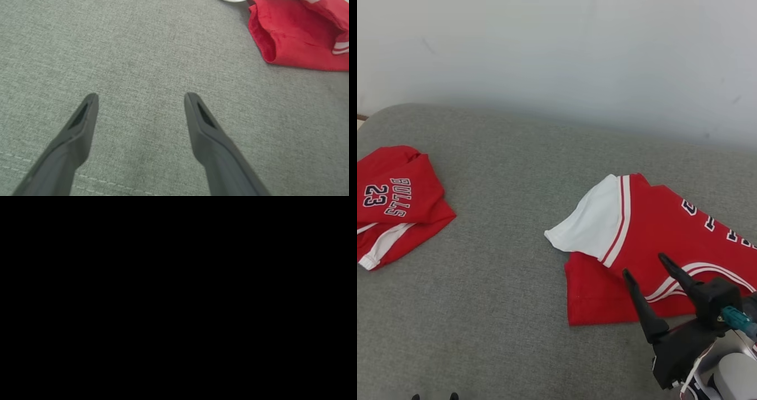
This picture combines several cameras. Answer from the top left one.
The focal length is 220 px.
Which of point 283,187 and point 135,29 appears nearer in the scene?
point 283,187

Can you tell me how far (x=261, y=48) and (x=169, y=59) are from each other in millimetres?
107

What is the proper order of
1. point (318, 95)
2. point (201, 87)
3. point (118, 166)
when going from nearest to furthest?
1. point (118, 166)
2. point (201, 87)
3. point (318, 95)

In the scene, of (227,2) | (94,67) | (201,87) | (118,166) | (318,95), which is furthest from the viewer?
(227,2)

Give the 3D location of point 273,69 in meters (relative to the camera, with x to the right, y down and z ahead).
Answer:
(0.097, -0.028, 0.229)

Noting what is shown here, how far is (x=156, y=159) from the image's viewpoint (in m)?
0.151

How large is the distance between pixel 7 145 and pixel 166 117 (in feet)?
0.368

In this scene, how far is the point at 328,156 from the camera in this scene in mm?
195

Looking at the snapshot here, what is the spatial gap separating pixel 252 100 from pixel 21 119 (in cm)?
18.4

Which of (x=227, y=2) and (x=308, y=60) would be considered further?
(x=227, y=2)

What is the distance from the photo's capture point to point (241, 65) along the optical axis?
218mm

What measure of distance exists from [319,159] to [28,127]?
0.744 feet

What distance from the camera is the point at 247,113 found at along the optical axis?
0.189 metres

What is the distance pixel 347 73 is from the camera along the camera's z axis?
0.273m

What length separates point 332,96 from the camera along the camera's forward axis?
0.776 feet

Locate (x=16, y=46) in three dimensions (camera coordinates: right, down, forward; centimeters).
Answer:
(-12.4, -4.1, 14.8)

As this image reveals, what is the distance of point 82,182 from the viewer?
0.443 ft

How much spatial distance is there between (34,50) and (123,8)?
9.9 cm

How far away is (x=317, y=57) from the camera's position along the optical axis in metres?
0.255

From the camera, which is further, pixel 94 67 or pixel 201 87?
pixel 201 87

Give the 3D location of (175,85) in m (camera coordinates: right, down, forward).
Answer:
(0.001, -0.011, 0.179)

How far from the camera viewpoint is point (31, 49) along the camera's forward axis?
0.497 ft

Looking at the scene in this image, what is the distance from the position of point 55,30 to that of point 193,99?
141mm
